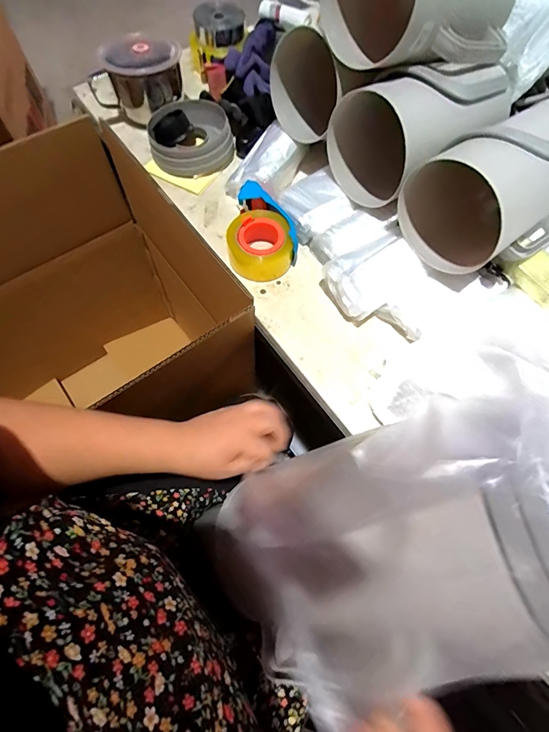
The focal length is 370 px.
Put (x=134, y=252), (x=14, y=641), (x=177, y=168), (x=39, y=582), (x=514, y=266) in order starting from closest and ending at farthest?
(x=14, y=641), (x=39, y=582), (x=514, y=266), (x=177, y=168), (x=134, y=252)

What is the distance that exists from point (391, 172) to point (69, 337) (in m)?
0.89

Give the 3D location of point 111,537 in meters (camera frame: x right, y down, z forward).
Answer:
(-0.119, 0.125, 0.274)

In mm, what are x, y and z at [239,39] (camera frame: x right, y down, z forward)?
(-72, -672, 770)

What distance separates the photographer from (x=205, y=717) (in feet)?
0.71

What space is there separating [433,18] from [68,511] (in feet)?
2.22

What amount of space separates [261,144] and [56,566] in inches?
27.59

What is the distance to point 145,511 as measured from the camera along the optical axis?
43.8cm

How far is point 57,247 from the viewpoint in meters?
0.79

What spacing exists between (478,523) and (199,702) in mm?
194

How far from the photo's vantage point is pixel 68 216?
2.453 ft

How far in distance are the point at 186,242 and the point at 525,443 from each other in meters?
0.53

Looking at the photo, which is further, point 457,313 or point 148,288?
point 148,288

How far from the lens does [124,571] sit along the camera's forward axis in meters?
0.25

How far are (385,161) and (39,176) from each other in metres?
0.57

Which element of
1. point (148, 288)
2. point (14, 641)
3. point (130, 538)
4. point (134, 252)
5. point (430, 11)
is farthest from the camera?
point (148, 288)

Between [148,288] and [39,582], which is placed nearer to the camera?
[39,582]

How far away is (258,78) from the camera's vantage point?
2.462 ft

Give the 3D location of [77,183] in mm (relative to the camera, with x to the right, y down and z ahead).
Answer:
(-367, -340, 698)

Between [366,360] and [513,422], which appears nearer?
[513,422]

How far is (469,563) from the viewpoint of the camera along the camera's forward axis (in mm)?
217

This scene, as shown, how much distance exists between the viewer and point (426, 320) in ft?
1.86

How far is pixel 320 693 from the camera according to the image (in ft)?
0.90
